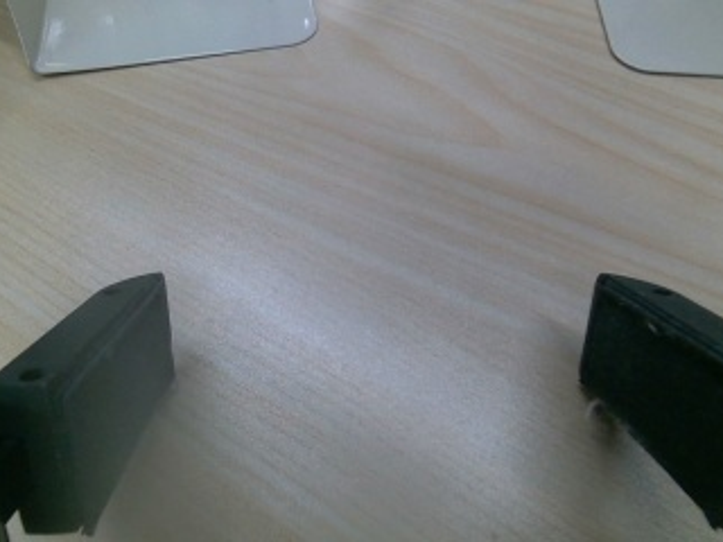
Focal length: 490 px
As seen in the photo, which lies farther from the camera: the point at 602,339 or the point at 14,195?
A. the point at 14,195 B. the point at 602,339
A
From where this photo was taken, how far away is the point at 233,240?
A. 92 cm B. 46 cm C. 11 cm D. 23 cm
C
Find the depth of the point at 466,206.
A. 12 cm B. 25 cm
A
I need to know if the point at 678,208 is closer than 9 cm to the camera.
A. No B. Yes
A
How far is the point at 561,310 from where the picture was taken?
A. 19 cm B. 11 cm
B
